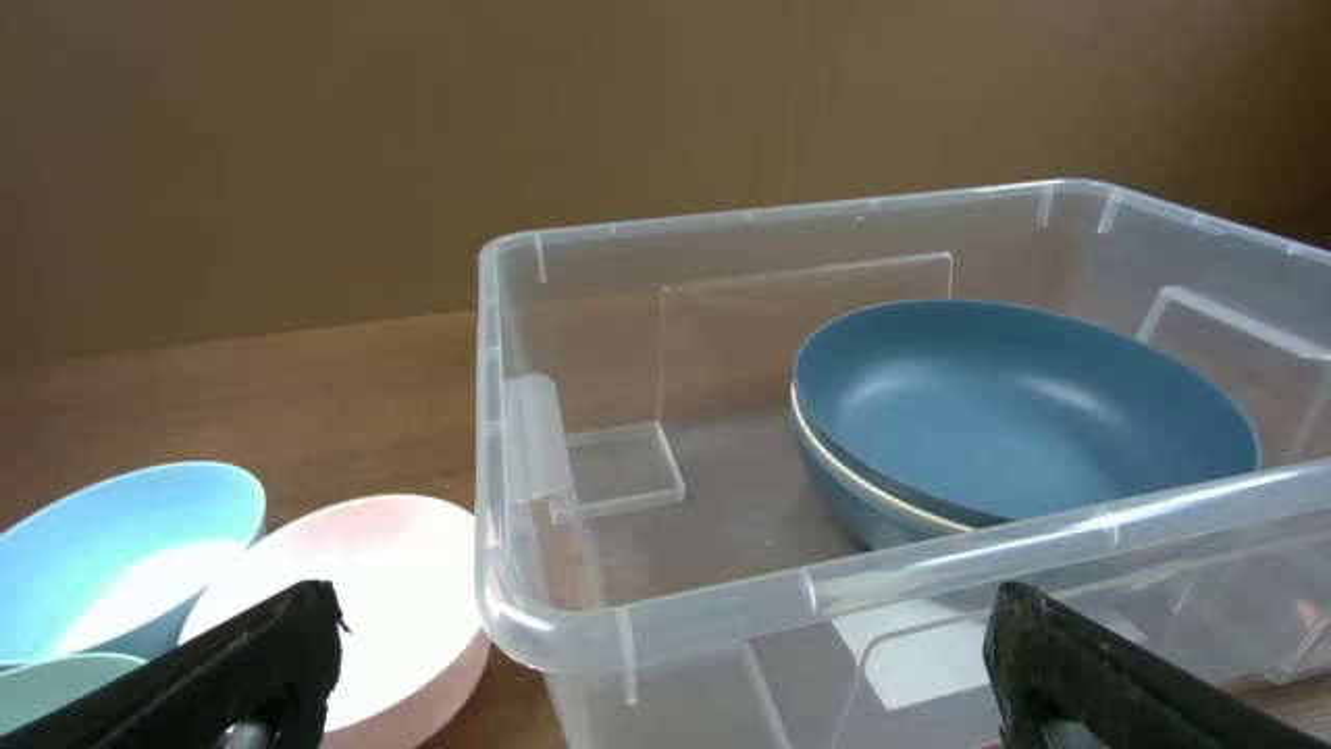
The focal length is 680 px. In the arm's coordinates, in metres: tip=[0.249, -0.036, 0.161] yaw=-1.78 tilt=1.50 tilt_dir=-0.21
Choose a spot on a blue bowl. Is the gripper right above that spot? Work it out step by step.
Blue bowl: pixel (1040, 417)
Spot straight below the gripper: below the picture
Error right in the picture ≈ 0.207 m
Error up in the picture ≈ 0.252 m
Picture right, in the arm's axes = (cos(yaw), sin(yaw)) = (cos(-1.78), sin(-1.78)) = (-0.208, -0.978)
Picture up, in the arm's axes = (-sin(yaw), cos(yaw)) = (0.978, -0.208)
Move = error right × picture right + error up × picture up = 0.207 × (-0.208, -0.978) + 0.252 × (0.978, -0.208) = (0.203, -0.255) m
Target = tip + move = (0.249, -0.036) + (0.203, -0.255) = (0.452, -0.291) m
Length of the move = √(0.203² + (-0.255)²) = 0.326 m
Lined up (within 0.02 m)? 0.326 ≥ 0.02, so no
